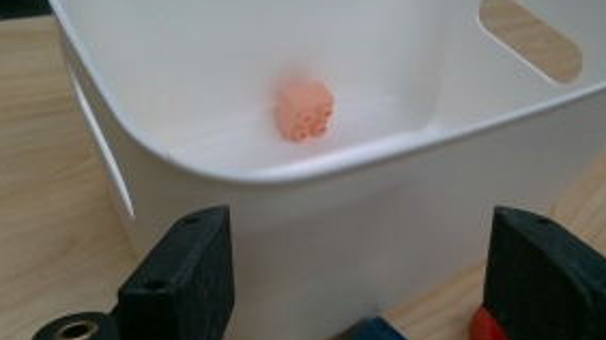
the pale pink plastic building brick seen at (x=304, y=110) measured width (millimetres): 38
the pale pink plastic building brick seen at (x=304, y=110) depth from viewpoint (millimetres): 310
